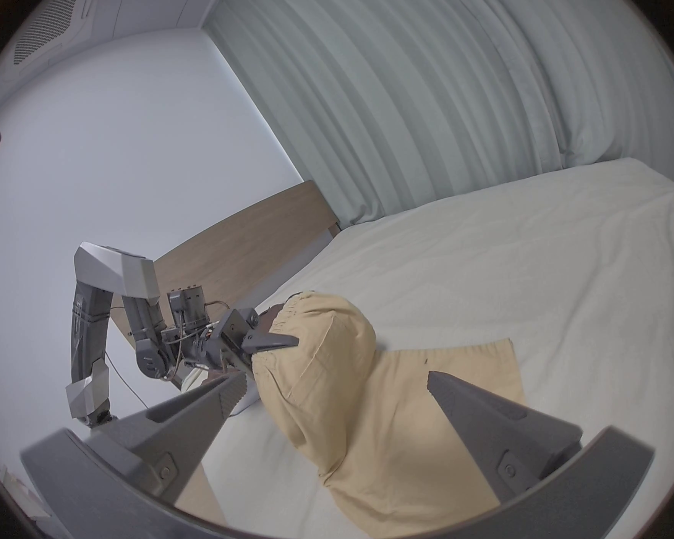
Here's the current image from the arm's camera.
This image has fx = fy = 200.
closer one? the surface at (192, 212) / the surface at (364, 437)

The surface at (364, 437)

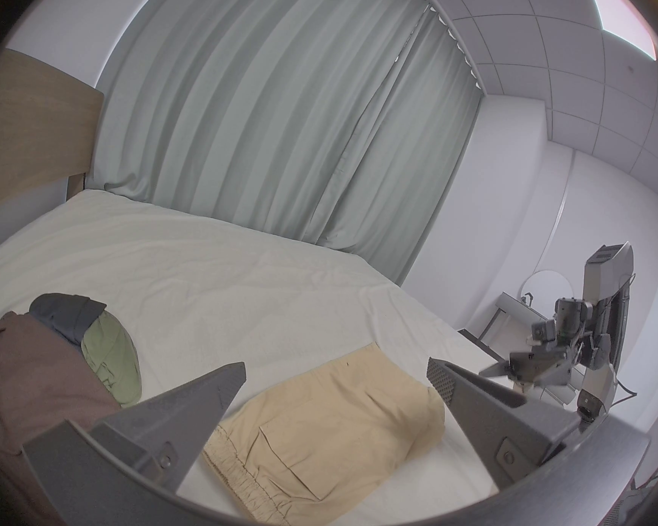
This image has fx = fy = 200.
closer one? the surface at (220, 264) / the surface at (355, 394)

The surface at (355, 394)

